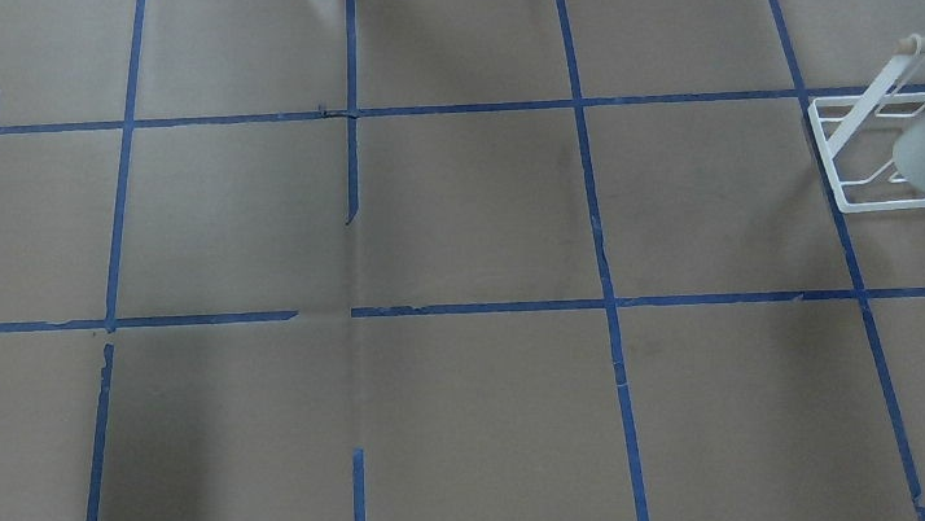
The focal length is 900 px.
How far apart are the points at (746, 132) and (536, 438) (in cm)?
40.9
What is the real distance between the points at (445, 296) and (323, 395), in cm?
15.5
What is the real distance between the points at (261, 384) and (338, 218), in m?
0.195
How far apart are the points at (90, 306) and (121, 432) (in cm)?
13.9
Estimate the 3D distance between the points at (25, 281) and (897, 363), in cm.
83.8
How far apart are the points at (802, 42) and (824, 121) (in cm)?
11.1
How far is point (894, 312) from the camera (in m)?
0.854
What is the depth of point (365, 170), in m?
0.949
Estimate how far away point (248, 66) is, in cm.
101.7
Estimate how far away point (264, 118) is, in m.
0.987
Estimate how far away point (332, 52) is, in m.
1.023
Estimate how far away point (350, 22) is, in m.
1.035
